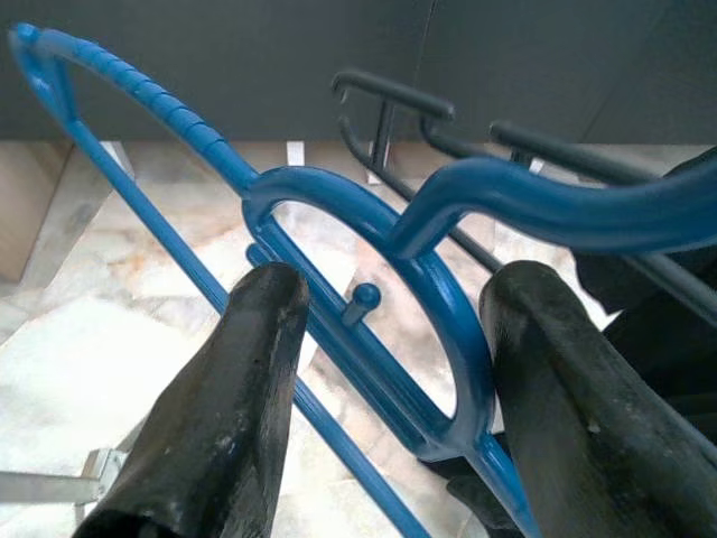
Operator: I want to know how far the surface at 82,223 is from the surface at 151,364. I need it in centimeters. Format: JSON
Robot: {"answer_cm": 37.5}
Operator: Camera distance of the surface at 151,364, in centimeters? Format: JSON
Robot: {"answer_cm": 81.2}
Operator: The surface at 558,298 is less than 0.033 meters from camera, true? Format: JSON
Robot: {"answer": false}
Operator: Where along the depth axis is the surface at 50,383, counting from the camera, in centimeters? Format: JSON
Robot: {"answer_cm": 77.4}
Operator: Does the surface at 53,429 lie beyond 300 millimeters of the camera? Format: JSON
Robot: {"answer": true}
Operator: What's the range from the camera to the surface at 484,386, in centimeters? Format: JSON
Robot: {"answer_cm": 9.2}
